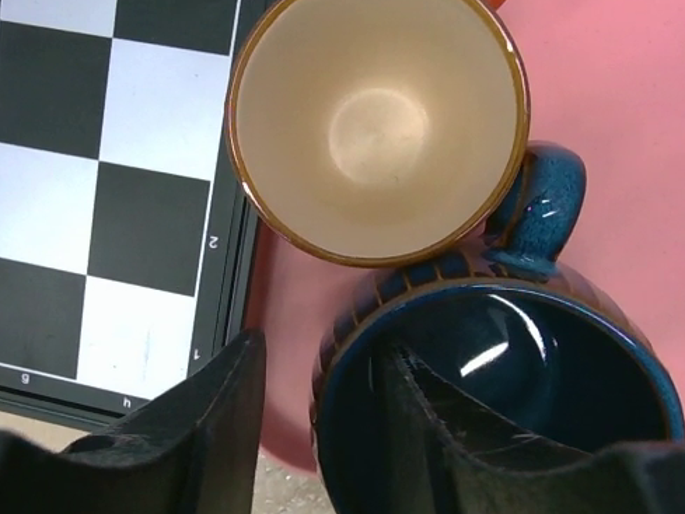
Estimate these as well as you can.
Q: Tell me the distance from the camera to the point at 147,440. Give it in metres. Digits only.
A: 0.074
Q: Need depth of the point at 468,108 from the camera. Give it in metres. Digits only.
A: 0.117
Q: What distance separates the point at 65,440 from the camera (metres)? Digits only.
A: 0.195
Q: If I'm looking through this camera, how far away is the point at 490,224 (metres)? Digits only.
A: 0.126
